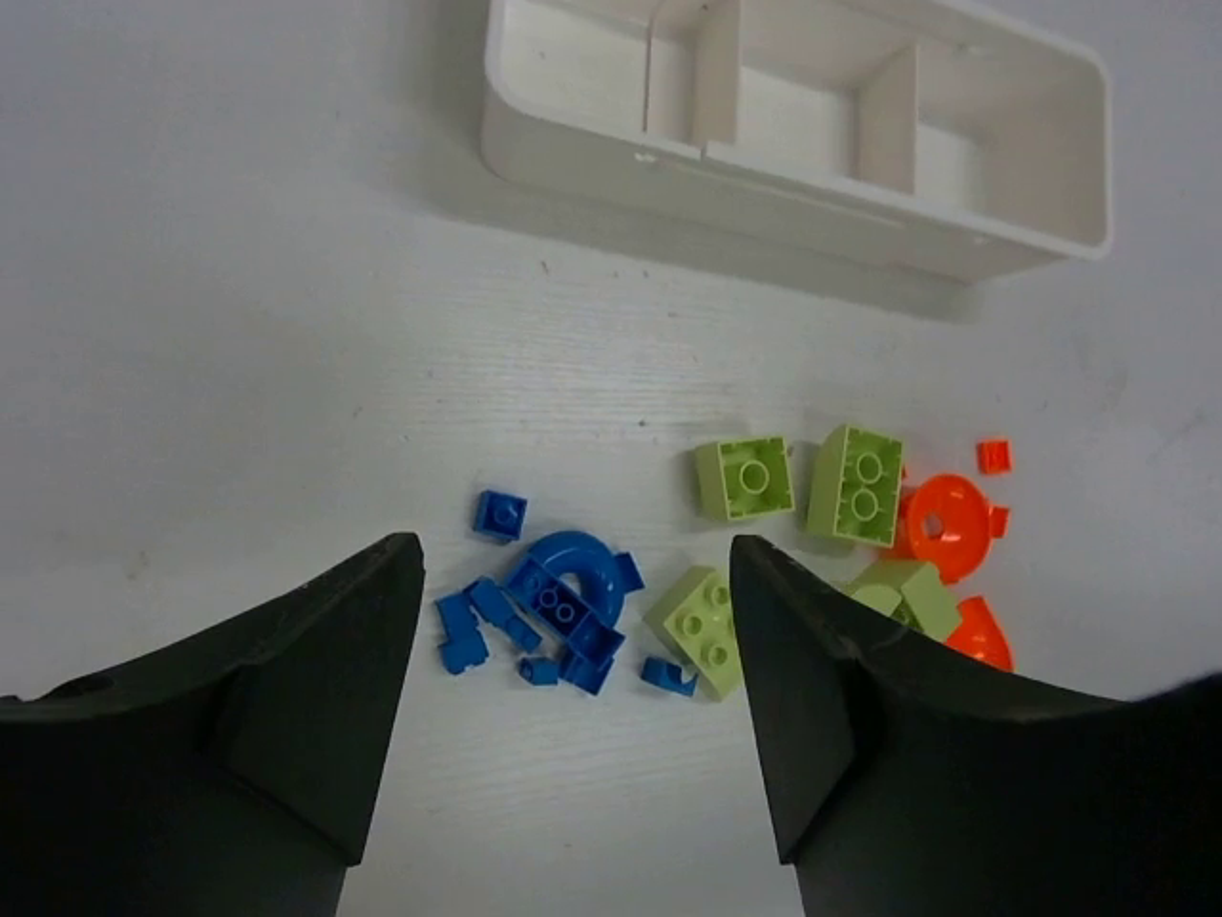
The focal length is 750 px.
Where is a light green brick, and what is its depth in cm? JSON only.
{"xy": [745, 476], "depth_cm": 30.4}
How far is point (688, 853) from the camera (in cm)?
29.7
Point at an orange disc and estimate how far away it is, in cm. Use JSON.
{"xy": [944, 514], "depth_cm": 34.1}
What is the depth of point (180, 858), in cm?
6.8
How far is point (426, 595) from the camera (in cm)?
26.9
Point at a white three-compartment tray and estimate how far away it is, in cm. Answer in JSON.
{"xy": [808, 106], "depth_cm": 34.2}
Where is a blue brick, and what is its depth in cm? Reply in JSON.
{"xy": [499, 511], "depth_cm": 27.3}
